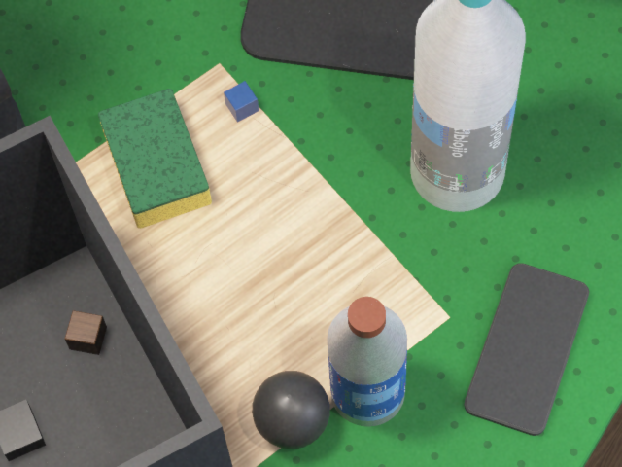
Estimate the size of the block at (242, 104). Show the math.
True size: about 3.1 cm
Opposite edges: (233, 86), (249, 116)
Apparent size = sqrt((249 - 233)^2 + (116 - 86)^2) = 34 px
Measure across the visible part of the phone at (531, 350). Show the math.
True size: about 7.2 cm
Opposite edges: (488, 335), (566, 362)
Apparent size = sqrt((566 - 488)^2 + (362 - 335)^2) = 83 px
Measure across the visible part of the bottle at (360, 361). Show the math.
True size: about 6.2 cm
Opposite edges: (328, 361), (405, 361)
Apparent size = 405 - 328 = 77 px
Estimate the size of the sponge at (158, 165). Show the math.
True size: about 11.7 cm
Opposite edges: (135, 99), (176, 215)
Apparent size = sqrt((176 - 135)^2 + (215 - 99)^2) = 123 px
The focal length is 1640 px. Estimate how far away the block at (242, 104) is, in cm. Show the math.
Distance = focal length * true size / apparent size = 1640 * 3.1 / 34 = 149.5 cm
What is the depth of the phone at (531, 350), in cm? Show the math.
Distance = focal length * true size / apparent size = 1640 * 7.2 / 83 = 142.3 cm
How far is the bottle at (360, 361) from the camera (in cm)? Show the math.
Distance = focal length * true size / apparent size = 1640 * 6.2 / 77 = 132.1 cm
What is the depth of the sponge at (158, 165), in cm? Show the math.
Distance = focal length * true size / apparent size = 1640 * 11.7 / 123 = 156.0 cm
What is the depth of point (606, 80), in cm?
156.4
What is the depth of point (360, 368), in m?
1.310
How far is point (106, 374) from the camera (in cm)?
145.1
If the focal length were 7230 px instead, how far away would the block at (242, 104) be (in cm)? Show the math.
Distance = focal length * true size / apparent size = 7230 * 3.1 / 34 = 659.2 cm
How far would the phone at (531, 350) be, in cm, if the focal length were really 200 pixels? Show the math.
Distance = focal length * true size / apparent size = 200 * 7.2 / 83 = 17.3 cm
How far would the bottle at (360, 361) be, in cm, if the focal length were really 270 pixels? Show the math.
Distance = focal length * true size / apparent size = 270 * 6.2 / 77 = 21.7 cm
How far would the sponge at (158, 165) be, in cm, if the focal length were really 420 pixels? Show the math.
Distance = focal length * true size / apparent size = 420 * 11.7 / 123 = 40.0 cm
